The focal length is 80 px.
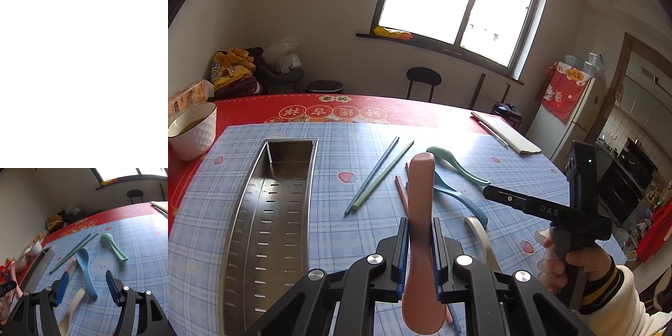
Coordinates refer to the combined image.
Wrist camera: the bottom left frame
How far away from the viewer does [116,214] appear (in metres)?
0.35

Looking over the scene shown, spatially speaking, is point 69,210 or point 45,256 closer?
point 45,256

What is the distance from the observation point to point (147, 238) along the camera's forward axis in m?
0.16

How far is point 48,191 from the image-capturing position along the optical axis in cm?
104.4

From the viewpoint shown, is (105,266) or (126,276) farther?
(105,266)

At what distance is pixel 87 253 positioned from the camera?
21.6 cm

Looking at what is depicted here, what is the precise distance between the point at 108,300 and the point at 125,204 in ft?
4.02

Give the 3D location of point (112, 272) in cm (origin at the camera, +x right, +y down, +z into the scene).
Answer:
(5.9, 4.2, 15.5)

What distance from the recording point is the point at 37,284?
256 mm

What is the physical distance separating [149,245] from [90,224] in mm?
311

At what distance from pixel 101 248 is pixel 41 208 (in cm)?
123.9

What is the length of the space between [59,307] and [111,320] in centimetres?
12.0

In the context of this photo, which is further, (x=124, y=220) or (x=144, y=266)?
(x=124, y=220)

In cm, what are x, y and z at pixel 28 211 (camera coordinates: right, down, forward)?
(-77.2, -56.7, 79.9)

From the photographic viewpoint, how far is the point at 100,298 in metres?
0.13

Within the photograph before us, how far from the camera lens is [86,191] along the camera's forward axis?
94.5cm

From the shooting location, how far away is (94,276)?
0.17 meters
